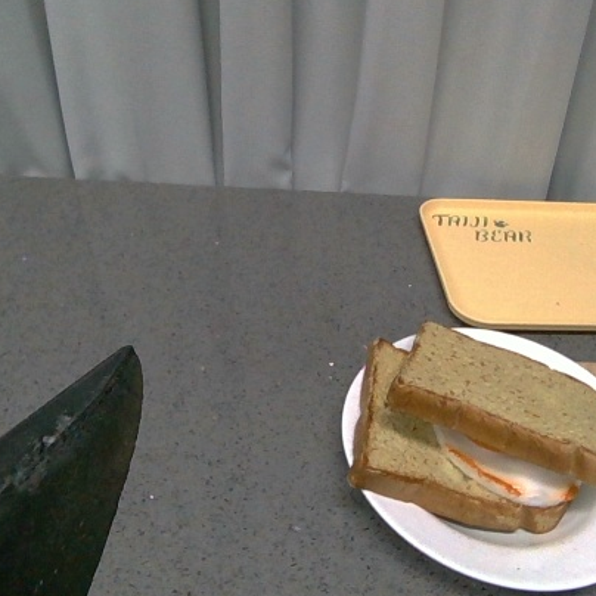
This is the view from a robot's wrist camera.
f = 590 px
- State the lateral offset of the plate at (x=581, y=546) with respect to the gripper tips.
- right by 0.135 m
- Is the plate at (x=581, y=546) still farther away than 0.2 m along the line the tool tip is pointing? Reply YES or NO.
- NO
